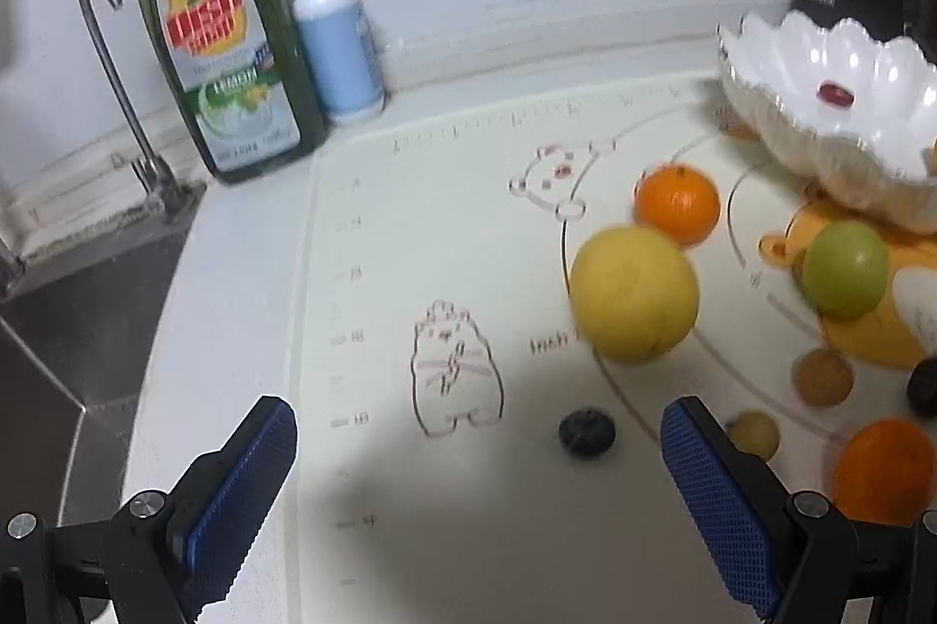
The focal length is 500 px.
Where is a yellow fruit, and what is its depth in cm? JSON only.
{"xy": [636, 294], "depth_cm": 18.2}
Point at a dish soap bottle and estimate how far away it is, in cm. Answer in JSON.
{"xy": [214, 10], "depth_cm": 29.8}
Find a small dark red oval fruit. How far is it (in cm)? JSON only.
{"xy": [835, 95], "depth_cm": 33.7}
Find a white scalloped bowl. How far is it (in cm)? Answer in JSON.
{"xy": [867, 153], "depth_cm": 19.2}
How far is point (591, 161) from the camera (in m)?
0.336
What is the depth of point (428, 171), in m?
0.356
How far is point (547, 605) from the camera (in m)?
0.144
